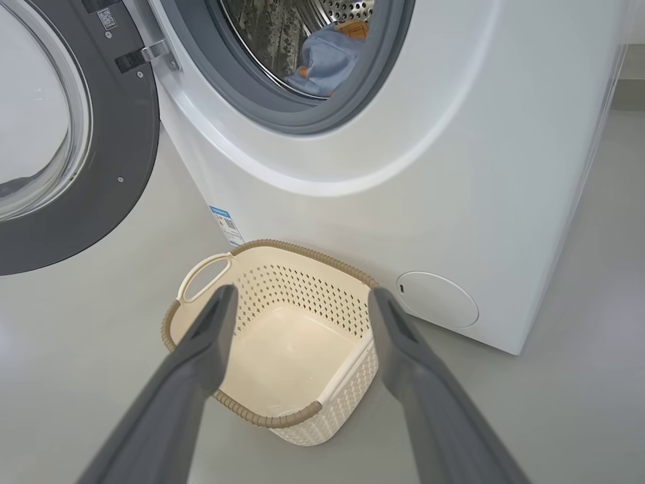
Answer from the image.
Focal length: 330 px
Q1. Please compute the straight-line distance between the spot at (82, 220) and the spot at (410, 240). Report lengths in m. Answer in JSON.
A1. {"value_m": 0.464}

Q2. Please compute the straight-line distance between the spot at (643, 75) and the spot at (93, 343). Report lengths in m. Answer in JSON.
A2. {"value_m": 1.270}

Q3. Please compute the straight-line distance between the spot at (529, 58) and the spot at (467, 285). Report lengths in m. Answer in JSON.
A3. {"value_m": 0.234}

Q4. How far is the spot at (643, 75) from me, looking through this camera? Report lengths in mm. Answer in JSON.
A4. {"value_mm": 708}

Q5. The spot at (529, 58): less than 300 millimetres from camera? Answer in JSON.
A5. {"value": true}

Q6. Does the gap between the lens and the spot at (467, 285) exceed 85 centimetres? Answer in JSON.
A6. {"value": false}

